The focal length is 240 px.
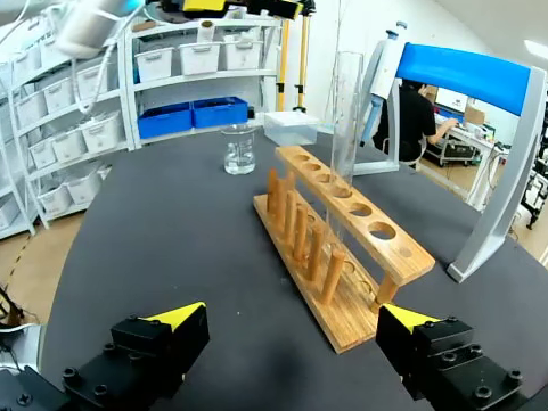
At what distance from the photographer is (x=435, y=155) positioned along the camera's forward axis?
2.632m

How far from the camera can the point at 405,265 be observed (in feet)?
0.441

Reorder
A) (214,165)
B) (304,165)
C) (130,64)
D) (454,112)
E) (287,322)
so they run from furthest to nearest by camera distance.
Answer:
(454,112)
(130,64)
(214,165)
(304,165)
(287,322)

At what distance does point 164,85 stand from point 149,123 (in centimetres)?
64.5

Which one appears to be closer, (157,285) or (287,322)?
(287,322)

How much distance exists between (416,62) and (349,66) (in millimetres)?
227

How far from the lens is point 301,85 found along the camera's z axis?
187.5 cm

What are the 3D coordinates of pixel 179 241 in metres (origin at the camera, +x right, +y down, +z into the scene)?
(-0.120, 0.044, 0.286)

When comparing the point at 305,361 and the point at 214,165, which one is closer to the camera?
the point at 305,361

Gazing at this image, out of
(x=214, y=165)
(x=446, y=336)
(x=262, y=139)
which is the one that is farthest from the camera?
(x=262, y=139)

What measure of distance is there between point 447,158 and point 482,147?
1675mm

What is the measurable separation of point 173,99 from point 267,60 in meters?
0.925

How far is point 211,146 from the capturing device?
1.969 feet

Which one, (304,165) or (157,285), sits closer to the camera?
(157,285)

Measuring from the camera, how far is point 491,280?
20.4 cm

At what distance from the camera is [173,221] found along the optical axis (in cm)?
32.4

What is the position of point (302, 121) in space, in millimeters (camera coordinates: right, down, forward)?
(67, -210, 569)

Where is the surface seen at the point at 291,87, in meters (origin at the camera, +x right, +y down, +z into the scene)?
(0.152, -1.207, 2.233)

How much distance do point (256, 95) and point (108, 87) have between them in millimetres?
1420

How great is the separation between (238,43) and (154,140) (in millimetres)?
937

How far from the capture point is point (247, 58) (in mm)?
1561

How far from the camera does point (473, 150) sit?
8.825ft

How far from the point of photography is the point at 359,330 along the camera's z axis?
16.7cm
